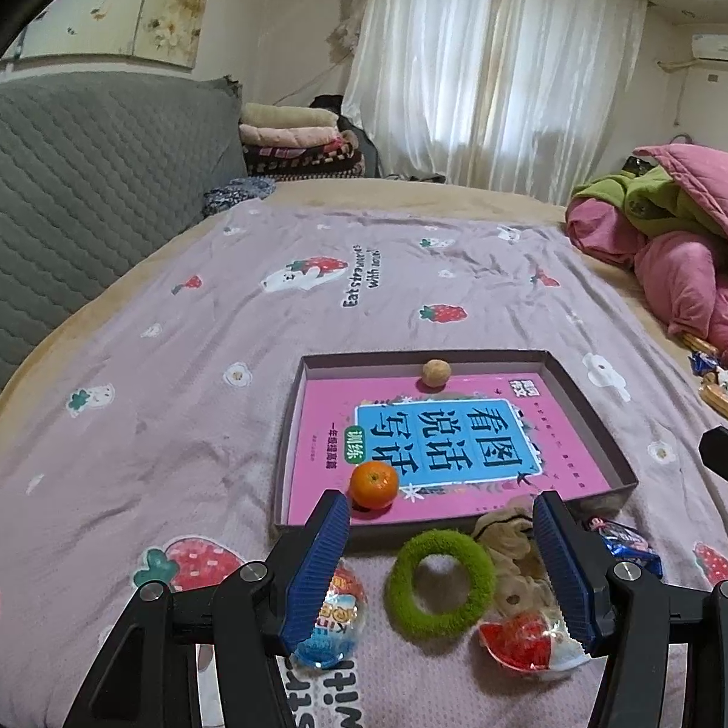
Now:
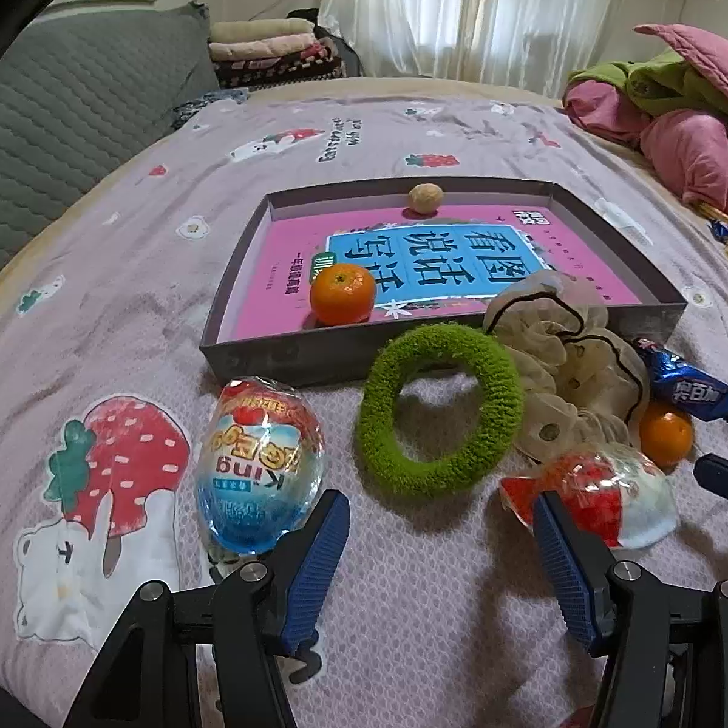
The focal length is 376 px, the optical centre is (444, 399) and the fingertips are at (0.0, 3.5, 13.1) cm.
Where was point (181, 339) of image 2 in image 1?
[241, 493]
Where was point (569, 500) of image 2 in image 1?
[517, 644]
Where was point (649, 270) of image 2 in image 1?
[614, 449]
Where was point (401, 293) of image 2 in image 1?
[416, 478]
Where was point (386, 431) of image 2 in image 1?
[407, 594]
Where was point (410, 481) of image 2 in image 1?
[422, 627]
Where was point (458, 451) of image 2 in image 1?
[453, 613]
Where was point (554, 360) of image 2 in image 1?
[521, 551]
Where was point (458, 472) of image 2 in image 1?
[453, 626]
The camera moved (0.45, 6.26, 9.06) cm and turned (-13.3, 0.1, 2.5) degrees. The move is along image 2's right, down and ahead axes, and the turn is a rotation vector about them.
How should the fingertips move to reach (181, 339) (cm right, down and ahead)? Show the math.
In image 1: (241, 493)
Lens distortion: too large to triangulate
Estimated depth ≈ 20.8 cm
Right of the camera ≈ -18.0 cm
Down from the camera ≈ -4.1 cm
Offset = (right, down, depth) − fingertips = (-18.0, -4.1, 20.8) − (0.0, 3.5, 13.1) = (-18.0, -7.6, 7.7) cm
Between the fingers? no
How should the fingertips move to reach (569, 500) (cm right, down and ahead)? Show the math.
In image 1: (517, 644)
Lens distortion: too large to triangulate
Estimated depth ≈ 12.3 cm
Right of the camera ≈ 4.4 cm
Down from the camera ≈ 3.5 cm
Offset = (right, down, depth) − fingertips = (4.4, 3.5, 12.3) − (0.0, 3.5, 13.1) = (4.4, 0.0, -0.8) cm
Between the fingers? maybe
